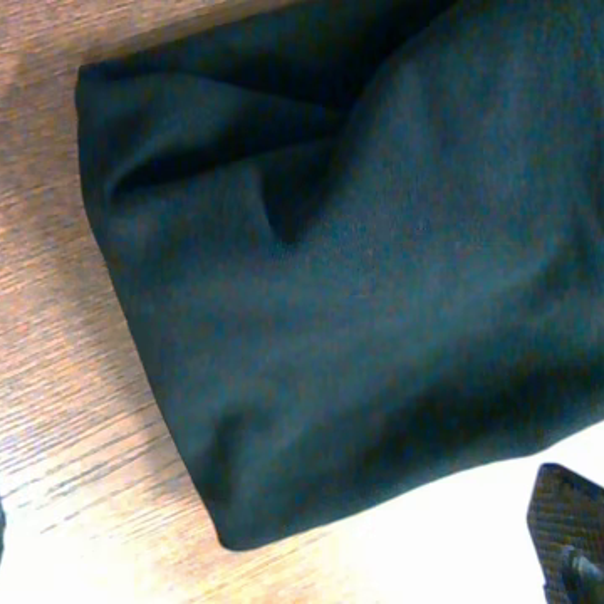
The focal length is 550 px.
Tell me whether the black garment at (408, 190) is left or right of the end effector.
right

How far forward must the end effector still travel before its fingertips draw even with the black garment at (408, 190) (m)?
0.090 metres

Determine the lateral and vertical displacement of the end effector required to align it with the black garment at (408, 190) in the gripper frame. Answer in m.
right: 0.042 metres, then up: 0.031 metres

